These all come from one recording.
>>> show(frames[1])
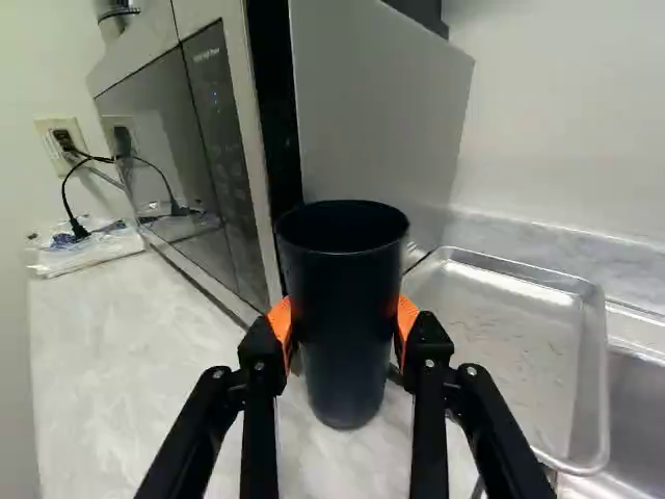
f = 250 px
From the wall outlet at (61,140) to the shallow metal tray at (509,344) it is 87.6cm.
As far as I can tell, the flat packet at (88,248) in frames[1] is 48.2cm from the camera.
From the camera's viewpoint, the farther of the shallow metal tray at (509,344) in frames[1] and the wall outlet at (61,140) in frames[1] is the wall outlet.
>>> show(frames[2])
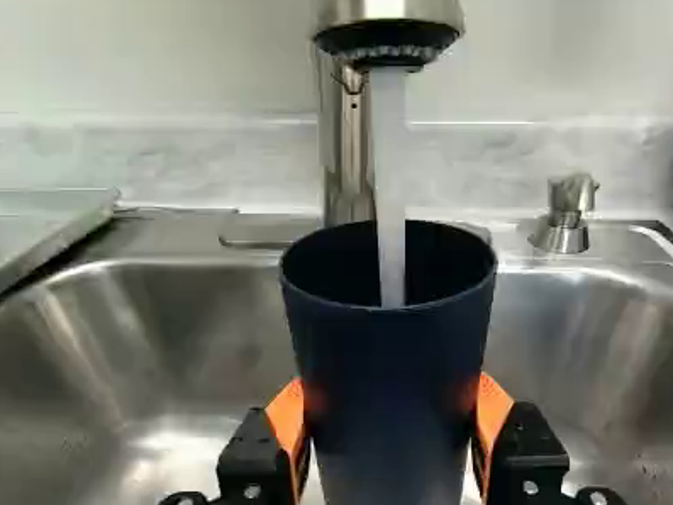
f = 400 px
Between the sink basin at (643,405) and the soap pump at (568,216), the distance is 17.0cm.
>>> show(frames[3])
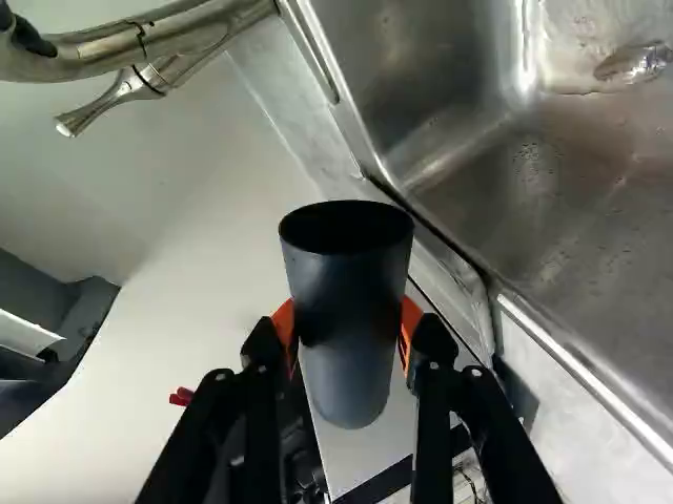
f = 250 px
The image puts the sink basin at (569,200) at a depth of 23.1cm.
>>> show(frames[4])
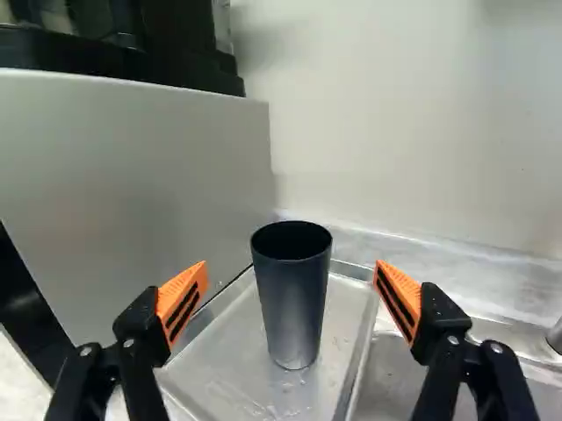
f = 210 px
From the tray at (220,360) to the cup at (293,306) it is 15.5cm.
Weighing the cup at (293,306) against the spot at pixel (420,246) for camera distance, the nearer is the cup at (293,306).
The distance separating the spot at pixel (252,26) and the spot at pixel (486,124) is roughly 44.2cm.
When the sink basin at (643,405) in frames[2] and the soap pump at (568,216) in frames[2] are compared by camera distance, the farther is the soap pump.
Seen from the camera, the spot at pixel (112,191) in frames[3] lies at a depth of 40.2cm.
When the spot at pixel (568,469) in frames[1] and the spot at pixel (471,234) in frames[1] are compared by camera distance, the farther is the spot at pixel (471,234) in frames[1].
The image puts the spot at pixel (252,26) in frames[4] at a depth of 40.4cm.
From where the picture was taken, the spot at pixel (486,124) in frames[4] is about 29.9cm away.
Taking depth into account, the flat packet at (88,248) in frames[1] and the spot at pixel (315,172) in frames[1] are 56.5cm apart.
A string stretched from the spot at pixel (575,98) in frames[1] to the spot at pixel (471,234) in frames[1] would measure 23.9cm.
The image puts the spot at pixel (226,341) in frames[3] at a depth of 67.3cm.
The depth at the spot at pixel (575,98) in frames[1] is 34.2cm.
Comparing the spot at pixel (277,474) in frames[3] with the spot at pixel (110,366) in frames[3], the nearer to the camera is the spot at pixel (277,474) in frames[3].
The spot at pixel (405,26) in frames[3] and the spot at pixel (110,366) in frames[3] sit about 87.5cm from each other.
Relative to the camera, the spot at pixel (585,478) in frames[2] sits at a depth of 32.8cm.
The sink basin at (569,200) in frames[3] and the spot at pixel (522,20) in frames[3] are 20.1cm apart.
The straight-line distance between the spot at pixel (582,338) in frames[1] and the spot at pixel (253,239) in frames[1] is 39.0cm.
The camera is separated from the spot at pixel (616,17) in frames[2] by 37.2cm.
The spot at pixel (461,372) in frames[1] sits 12.0cm from the camera.
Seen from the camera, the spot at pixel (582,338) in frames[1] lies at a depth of 29.2cm.
